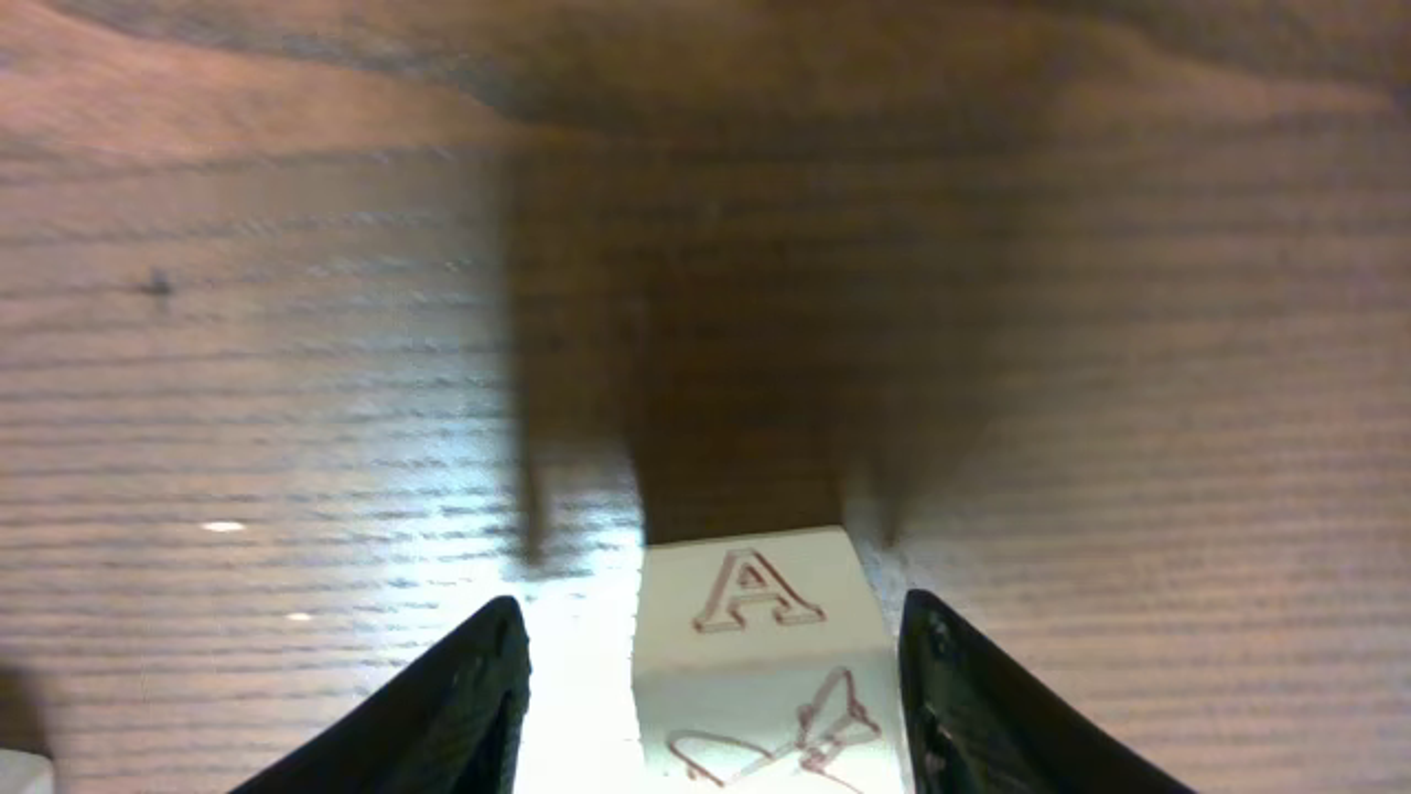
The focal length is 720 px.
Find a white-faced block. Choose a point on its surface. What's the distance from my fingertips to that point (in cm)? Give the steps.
Where the fingertips would meet: at (697, 657), depth ≈ 9.5 cm
White-faced block: at (766, 693), depth ≈ 8.0 cm
Forward = object depth − fingertip depth = 8.0 − 9.5 = -1.5 cm
Right of the fingertips ≈ 0.8 cm
Down from the fingertips ≈ -0.1 cm
Straight-line distance = √(forward² + right² + down²) = √((-1.5)² + 0.8² + (-0.1)²) = 1.7 cm
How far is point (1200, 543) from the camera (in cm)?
10.9
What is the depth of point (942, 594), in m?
0.111
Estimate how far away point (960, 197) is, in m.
0.095
